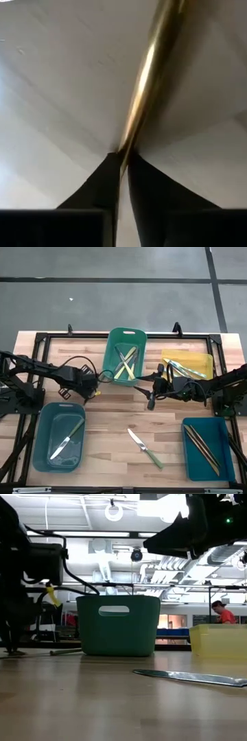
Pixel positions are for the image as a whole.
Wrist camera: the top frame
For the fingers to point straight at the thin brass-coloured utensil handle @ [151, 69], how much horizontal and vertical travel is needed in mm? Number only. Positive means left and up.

[-4, 48]

